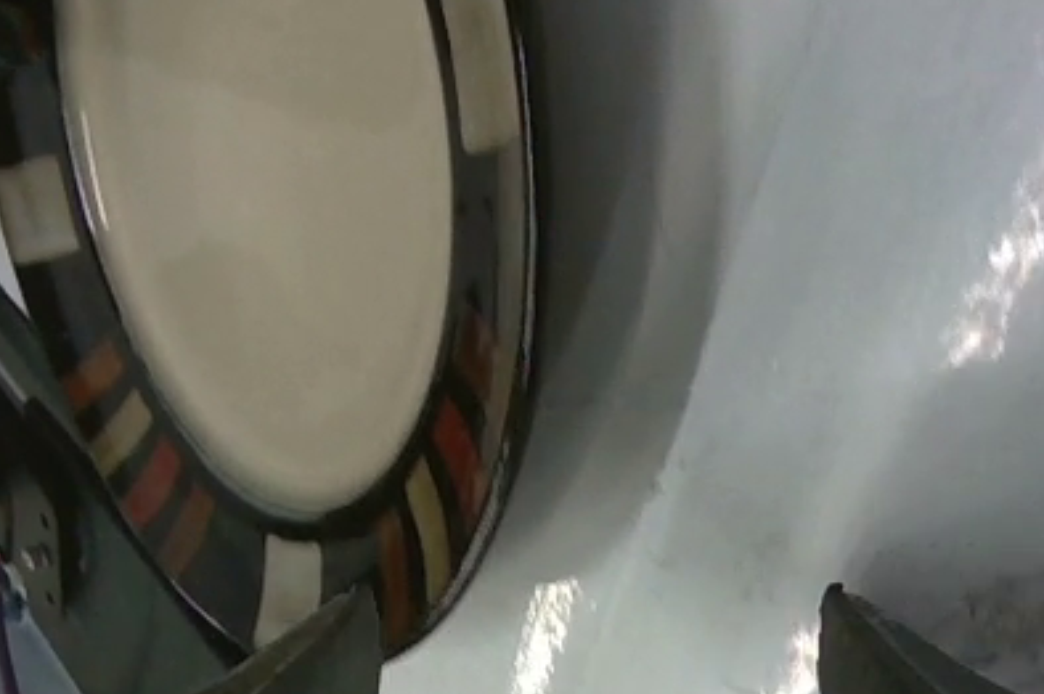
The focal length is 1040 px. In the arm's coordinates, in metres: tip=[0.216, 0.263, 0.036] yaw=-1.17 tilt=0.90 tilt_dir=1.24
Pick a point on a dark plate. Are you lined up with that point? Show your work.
Dark plate: pixel (245, 565)
Spot straight below the gripper: (714, 566)
Offset right in the image ≈ -0.127 m
Offset up in the image ≈ -0.031 m
Image right, in the arm's axes = (cos(yaw), sin(yaw)) = (cos(-1.17), sin(-1.17)) = (0.390, -0.921)
Image up, in the arm's axes = (-sin(yaw), cos(yaw)) = (0.921, 0.390)
Move = offset right * image right + offset up * image up = -0.127 * (0.390, -0.921) + (-0.031) * (0.921, 0.390) = (-0.078, 0.105) m
New position = tip + move = (0.216, 0.263) + (-0.078, 0.105) = (0.138, 0.368) m
Length of the move = sqrt((-0.078)^2 + 0.105^2) = 0.131 m
Lined up (within 0.02 m)? 0.131 >= 0.02, so no
